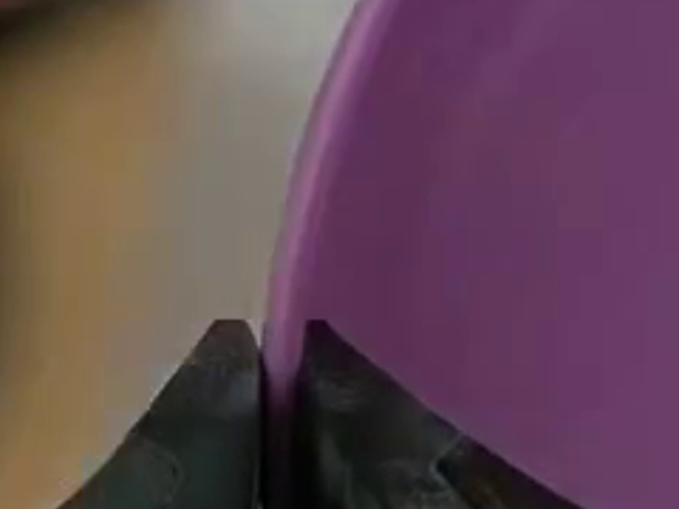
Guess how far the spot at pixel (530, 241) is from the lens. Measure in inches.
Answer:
5.1 in or so.
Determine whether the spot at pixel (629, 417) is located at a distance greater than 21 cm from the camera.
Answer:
no
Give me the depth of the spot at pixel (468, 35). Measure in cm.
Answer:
Its depth is about 11.8 cm.
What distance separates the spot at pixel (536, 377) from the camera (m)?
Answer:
Approximately 0.132 m.
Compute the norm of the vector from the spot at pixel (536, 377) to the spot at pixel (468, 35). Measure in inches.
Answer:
They're about 1.9 in apart.
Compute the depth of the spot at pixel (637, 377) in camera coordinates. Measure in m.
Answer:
It's 0.140 m away.
